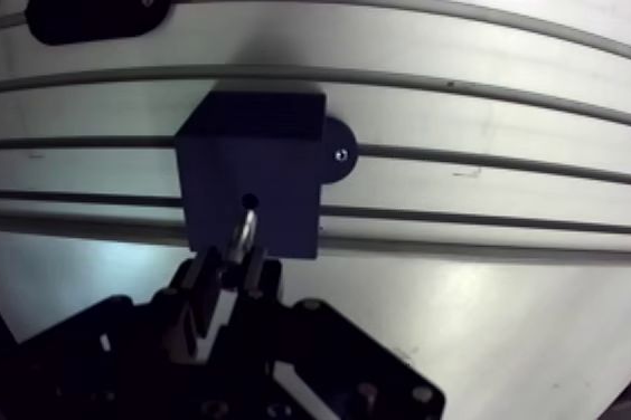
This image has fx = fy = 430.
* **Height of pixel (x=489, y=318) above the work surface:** 0 centimetres.
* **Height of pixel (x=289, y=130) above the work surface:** 6 centimetres.
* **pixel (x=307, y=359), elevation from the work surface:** 18 centimetres.
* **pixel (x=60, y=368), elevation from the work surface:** 20 centimetres.
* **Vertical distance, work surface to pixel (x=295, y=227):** 7 centimetres.
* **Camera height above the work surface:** 26 centimetres.
